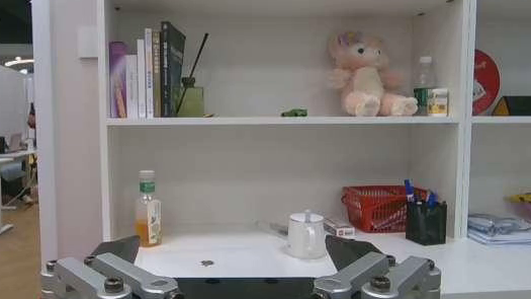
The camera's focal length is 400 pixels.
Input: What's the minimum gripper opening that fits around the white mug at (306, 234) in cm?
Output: 8.8cm.
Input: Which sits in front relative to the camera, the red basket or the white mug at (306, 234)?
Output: The white mug.
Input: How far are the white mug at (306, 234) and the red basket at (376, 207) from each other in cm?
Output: 33.4cm.
